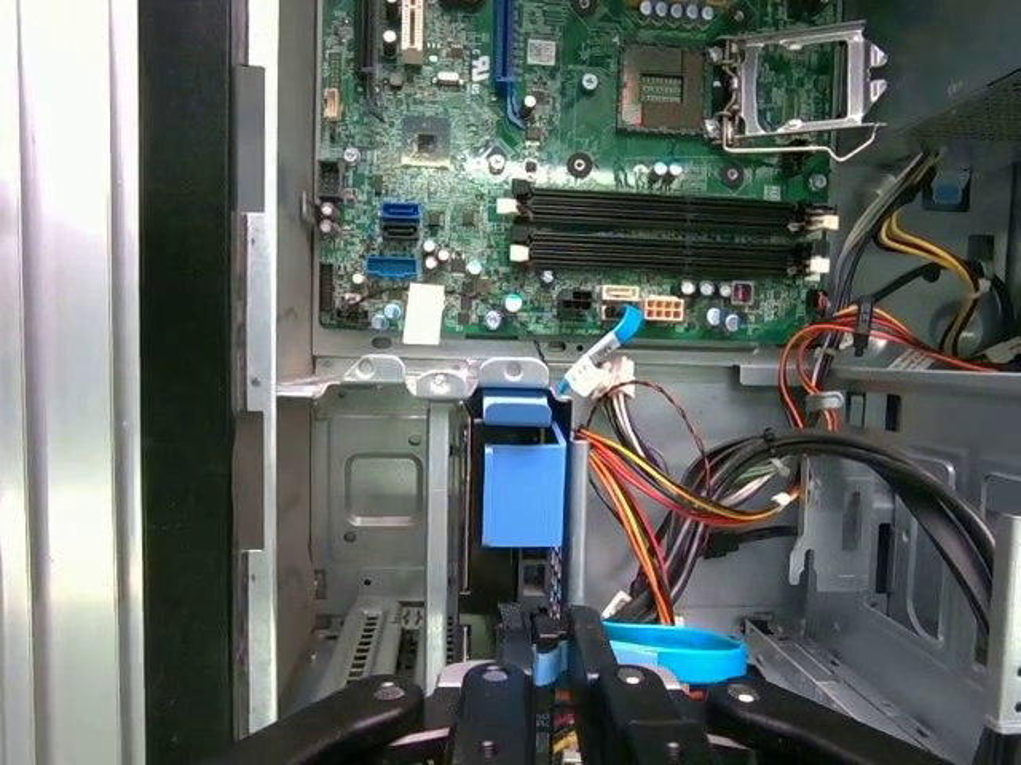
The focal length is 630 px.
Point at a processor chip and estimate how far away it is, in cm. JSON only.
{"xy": [661, 78], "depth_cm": 29.4}
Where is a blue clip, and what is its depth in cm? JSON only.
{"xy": [704, 657], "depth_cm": 15.4}
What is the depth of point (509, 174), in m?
0.291
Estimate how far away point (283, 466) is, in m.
0.249
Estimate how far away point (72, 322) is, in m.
0.295
